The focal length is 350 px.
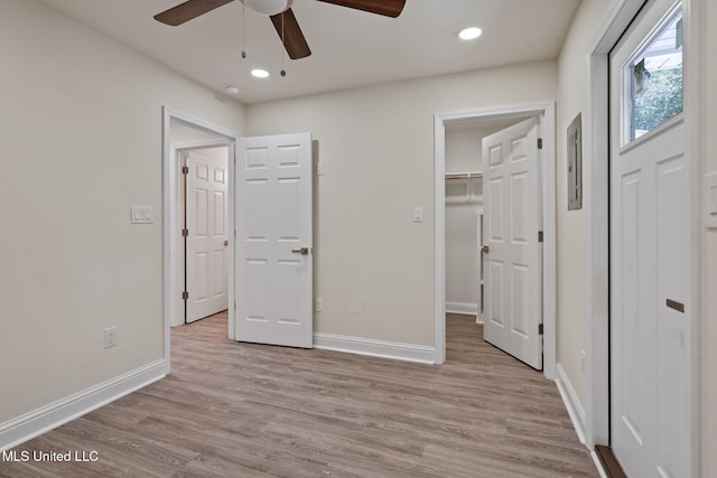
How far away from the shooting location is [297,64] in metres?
2.81

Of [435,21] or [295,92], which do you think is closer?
[435,21]

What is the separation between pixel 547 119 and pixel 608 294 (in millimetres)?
1565

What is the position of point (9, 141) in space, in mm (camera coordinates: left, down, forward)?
(1845, -515, 1872)

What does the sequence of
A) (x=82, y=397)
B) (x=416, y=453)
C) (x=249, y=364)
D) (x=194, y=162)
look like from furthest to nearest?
(x=194, y=162), (x=249, y=364), (x=82, y=397), (x=416, y=453)

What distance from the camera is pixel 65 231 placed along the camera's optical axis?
2127 millimetres

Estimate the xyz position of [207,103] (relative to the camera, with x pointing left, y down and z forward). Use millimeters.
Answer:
(1372, -1235, 3225)

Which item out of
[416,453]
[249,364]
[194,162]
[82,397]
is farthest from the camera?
[194,162]

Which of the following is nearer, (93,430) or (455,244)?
(93,430)

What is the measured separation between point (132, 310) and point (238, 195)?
1.45m

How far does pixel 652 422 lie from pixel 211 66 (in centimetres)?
344

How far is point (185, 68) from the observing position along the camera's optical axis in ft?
9.38

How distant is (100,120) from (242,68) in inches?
44.1

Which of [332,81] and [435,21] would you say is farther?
[332,81]

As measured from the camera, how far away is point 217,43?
2479 millimetres

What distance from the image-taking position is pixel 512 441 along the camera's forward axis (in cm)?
189

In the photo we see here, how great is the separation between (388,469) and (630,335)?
4.11 feet

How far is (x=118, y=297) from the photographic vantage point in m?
2.46

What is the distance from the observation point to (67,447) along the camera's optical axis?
1.85 m

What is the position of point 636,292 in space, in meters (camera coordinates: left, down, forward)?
(-1.18, 0.23, 1.50)

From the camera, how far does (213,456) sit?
1772 millimetres

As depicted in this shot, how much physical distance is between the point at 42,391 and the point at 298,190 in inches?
88.6

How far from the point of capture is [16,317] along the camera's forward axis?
6.27 feet
